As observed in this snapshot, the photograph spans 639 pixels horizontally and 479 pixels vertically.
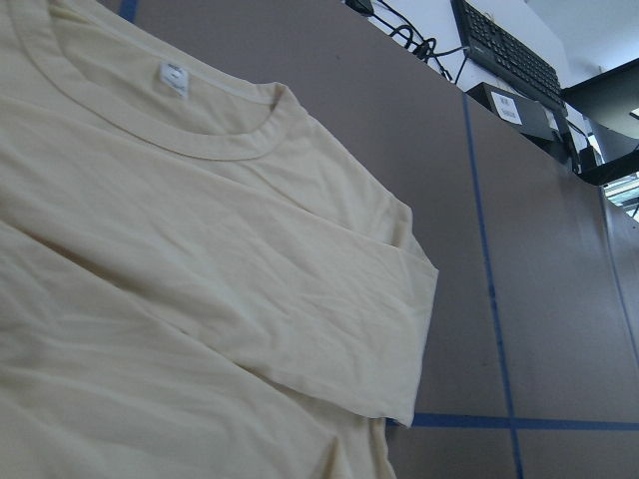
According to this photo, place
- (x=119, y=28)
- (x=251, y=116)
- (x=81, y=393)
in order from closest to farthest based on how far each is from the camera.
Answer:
(x=81, y=393), (x=119, y=28), (x=251, y=116)

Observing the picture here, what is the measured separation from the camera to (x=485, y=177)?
0.57 m

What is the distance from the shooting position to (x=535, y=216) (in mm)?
629

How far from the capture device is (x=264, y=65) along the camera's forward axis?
373mm

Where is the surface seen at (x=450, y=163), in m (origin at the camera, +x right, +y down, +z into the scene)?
(0.147, -0.089, 0.523)

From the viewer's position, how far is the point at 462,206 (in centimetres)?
51.1

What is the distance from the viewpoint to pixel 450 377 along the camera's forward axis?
0.41 metres

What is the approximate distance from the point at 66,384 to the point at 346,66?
360 mm

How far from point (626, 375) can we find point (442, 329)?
16.80 inches

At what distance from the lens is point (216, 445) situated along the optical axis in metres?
0.25

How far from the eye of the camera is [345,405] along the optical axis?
1.014 ft

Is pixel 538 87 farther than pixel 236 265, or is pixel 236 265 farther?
pixel 538 87

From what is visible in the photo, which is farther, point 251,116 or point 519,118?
point 519,118

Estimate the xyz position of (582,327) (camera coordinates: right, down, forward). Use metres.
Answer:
(0.350, 0.114, 0.618)

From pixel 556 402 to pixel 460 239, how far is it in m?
0.22

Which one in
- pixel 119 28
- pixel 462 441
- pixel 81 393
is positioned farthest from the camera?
pixel 462 441

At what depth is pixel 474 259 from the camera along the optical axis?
49.4 centimetres

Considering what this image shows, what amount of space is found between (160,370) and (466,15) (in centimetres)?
93.9

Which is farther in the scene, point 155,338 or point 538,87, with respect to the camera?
point 538,87

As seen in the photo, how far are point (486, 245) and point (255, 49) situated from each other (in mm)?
321

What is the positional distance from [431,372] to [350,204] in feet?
0.52

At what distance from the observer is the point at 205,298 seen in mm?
271

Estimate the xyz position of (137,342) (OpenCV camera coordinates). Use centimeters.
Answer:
(-9.6, 5.3, 24.3)
